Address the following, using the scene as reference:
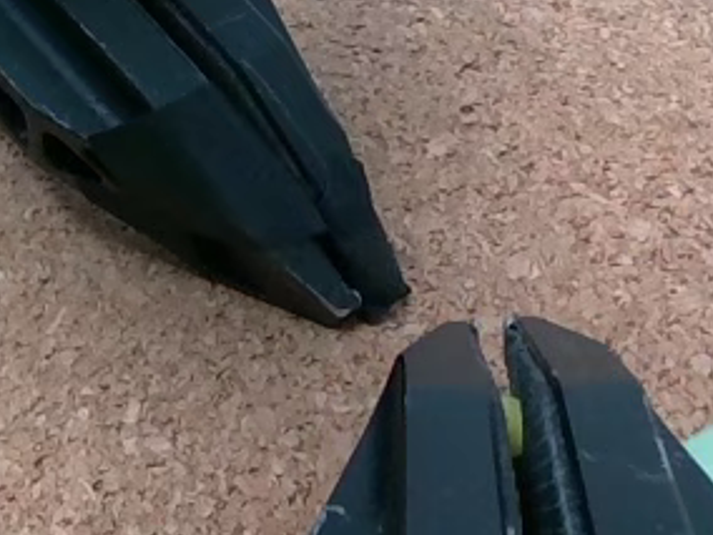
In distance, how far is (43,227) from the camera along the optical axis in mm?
135

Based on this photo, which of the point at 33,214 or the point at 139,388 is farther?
the point at 33,214

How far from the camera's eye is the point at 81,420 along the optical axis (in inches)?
4.43

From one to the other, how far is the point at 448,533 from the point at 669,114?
9.2 centimetres

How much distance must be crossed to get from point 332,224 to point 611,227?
0.123 ft

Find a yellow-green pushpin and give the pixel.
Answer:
[510,418]

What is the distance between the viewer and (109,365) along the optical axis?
0.385 feet

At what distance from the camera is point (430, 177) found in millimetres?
135

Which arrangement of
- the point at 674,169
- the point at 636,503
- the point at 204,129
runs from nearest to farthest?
the point at 636,503 → the point at 204,129 → the point at 674,169

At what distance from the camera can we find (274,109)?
111mm

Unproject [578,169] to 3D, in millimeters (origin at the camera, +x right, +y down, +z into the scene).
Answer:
(30, -13, 133)

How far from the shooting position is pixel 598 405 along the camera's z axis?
8.0 centimetres

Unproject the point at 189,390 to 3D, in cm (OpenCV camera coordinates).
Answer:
(-1.9, 1.4, 11.4)

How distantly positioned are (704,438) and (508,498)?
0.04 meters

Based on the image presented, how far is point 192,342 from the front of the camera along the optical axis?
11.9 centimetres

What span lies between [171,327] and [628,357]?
0.06 m

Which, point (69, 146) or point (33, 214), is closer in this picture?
point (69, 146)

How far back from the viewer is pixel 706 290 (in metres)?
0.12
